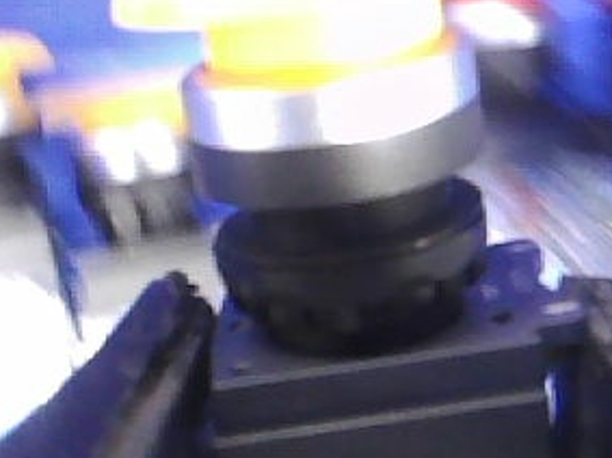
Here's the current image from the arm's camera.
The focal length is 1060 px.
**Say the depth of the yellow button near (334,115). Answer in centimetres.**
9.6 cm

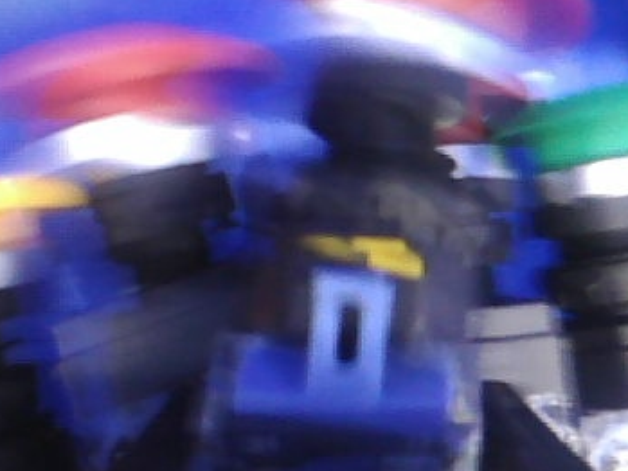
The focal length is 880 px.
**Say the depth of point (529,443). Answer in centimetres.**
9.4 cm

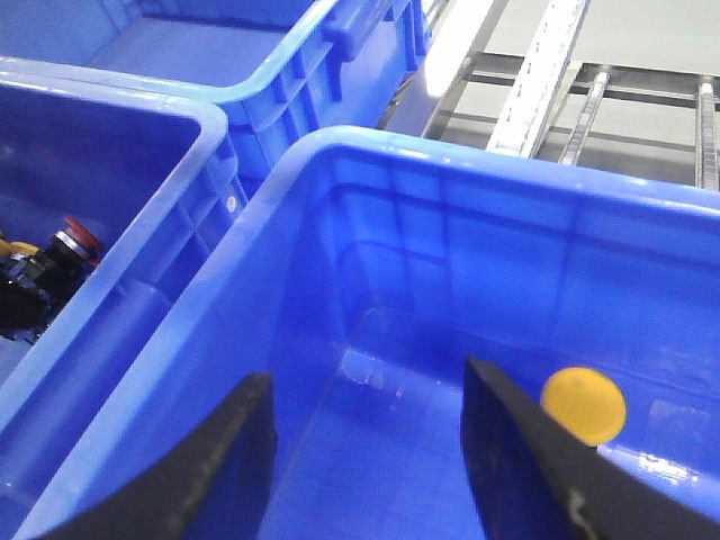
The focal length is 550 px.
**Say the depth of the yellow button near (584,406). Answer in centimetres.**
25.9 cm

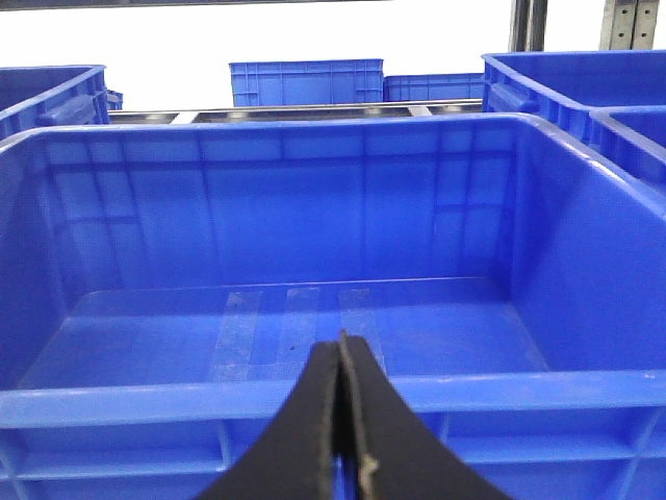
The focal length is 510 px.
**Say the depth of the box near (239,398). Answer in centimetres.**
15.7 cm

